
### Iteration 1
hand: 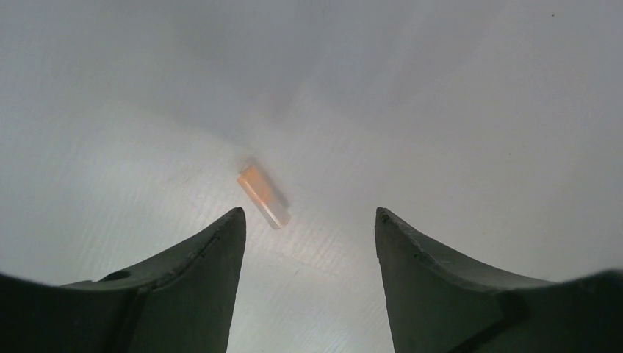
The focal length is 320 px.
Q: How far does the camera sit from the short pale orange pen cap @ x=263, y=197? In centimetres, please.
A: 19.4
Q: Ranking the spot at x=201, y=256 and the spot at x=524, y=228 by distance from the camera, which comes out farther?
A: spot at x=524, y=228

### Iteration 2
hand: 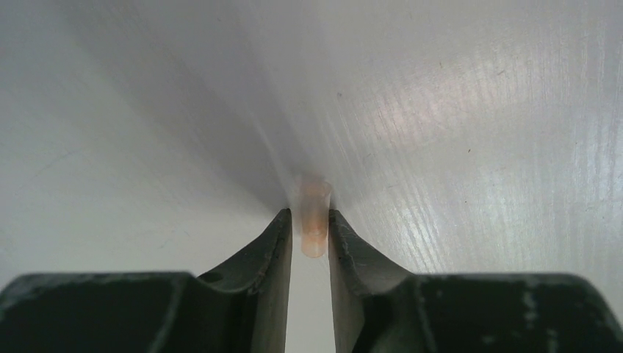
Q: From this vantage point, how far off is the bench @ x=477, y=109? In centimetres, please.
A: 11.7
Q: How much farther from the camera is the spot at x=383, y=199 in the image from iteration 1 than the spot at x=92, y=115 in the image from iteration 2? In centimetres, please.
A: 8.7
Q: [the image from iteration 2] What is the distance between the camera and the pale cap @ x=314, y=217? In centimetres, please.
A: 15.1

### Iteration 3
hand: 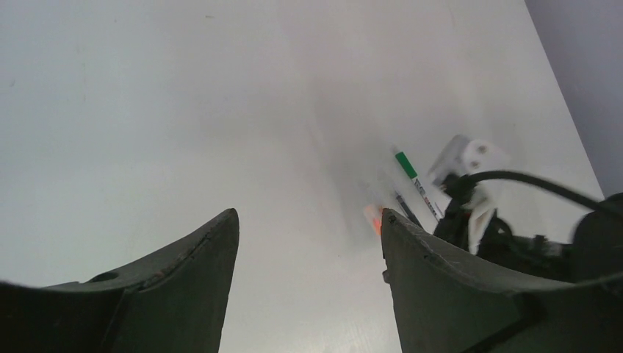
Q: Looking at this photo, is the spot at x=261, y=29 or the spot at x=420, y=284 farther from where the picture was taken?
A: spot at x=261, y=29
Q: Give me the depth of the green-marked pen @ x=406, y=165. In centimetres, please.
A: 45.0
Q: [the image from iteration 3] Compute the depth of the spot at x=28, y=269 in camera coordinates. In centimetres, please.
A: 28.7
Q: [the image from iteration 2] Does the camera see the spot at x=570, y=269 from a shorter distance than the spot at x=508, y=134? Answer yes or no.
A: no
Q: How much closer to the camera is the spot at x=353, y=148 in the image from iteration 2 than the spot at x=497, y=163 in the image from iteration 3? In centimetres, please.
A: 9.7
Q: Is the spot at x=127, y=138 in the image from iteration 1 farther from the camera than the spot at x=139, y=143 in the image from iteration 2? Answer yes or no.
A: yes
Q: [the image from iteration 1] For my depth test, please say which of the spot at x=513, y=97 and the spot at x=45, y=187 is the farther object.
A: spot at x=513, y=97
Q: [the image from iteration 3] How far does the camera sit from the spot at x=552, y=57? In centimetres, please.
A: 67.7
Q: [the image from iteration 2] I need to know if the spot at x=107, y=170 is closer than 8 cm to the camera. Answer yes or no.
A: no
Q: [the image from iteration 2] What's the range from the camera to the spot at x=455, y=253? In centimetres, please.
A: 16.6
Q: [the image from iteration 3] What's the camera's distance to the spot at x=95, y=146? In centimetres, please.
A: 32.7
